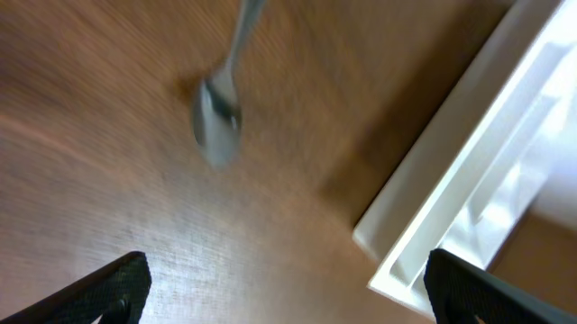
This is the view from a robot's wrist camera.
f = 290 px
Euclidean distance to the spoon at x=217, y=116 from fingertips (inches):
3
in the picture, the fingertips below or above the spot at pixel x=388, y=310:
above
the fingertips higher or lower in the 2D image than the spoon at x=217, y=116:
lower
